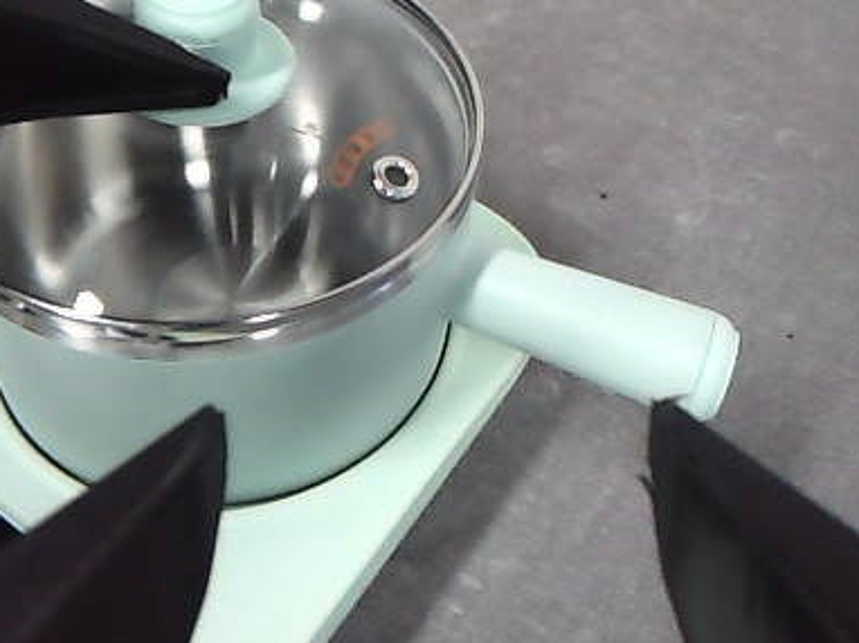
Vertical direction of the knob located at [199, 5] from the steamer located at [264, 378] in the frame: up
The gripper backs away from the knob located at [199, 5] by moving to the right.
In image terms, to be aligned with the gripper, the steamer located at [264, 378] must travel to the right.
